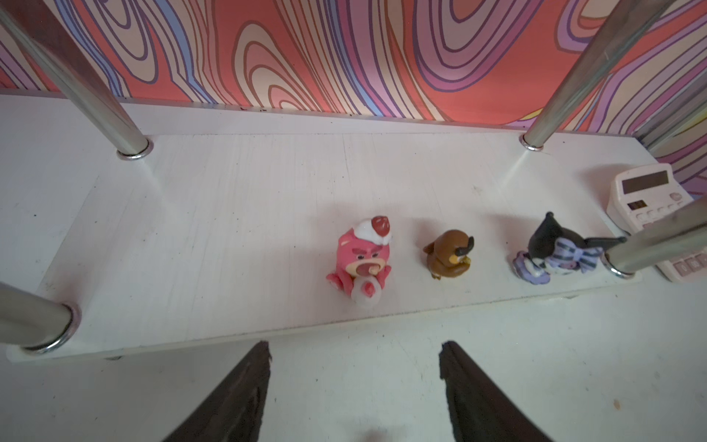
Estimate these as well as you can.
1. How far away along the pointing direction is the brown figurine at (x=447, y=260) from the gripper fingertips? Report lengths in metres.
The brown figurine at (x=447, y=260): 0.088 metres.
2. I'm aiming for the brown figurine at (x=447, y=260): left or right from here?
Right, that's it.
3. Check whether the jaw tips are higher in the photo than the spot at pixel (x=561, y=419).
Yes.
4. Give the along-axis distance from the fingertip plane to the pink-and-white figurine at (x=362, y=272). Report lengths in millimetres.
Looks like 67 millimetres.
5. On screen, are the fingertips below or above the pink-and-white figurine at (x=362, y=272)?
In the picture, the fingertips are below the pink-and-white figurine at (x=362, y=272).
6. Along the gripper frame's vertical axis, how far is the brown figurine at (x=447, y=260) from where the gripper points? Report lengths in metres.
The gripper should go 0.022 metres down.
